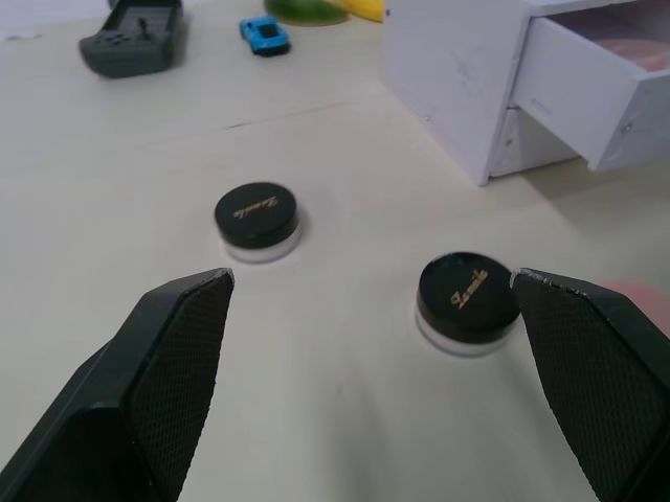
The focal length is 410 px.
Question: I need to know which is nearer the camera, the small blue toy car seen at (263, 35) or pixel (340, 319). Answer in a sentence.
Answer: Of the small blue toy car seen at (263, 35) and pixel (340, 319), the lower depth value goes to pixel (340, 319).

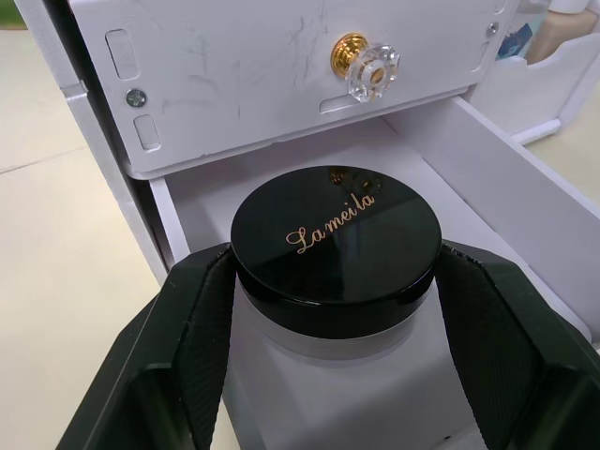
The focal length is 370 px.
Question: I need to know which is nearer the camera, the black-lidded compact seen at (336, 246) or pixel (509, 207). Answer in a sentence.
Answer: Of the black-lidded compact seen at (336, 246) and pixel (509, 207), the lower depth value goes to the black-lidded compact seen at (336, 246).

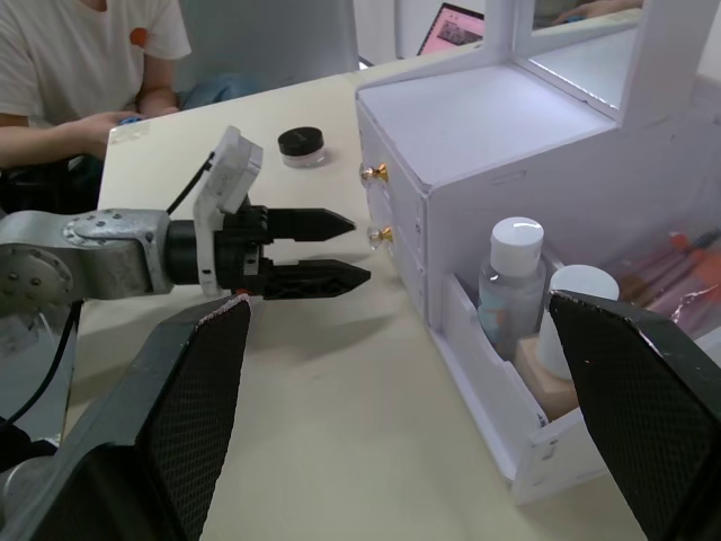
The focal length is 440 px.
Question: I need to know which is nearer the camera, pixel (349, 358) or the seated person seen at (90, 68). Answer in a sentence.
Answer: Of pixel (349, 358) and the seated person seen at (90, 68), the lower depth value goes to pixel (349, 358).

